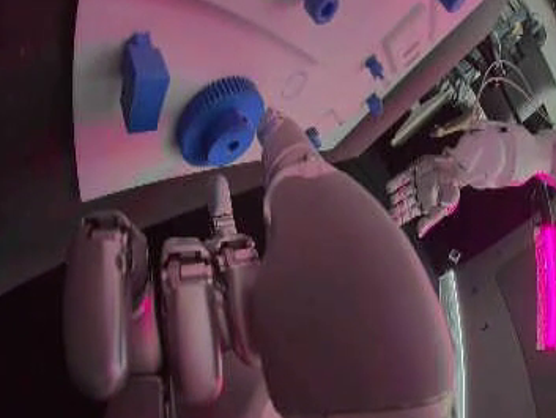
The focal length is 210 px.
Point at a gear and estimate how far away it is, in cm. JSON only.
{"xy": [221, 122], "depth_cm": 11.6}
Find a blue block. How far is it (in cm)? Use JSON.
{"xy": [144, 79], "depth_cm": 5.6}
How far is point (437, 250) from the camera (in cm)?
230.3
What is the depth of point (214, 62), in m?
0.100
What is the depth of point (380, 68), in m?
0.187
